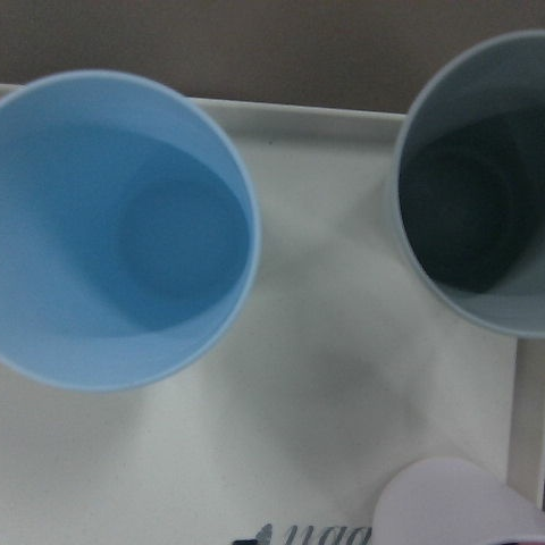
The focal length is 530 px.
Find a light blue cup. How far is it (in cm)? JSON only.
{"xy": [117, 224], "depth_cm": 20.0}
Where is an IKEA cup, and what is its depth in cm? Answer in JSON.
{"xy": [538, 178], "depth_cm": 19.3}
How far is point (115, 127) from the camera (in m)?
0.153
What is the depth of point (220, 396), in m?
0.213
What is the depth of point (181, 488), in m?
0.213
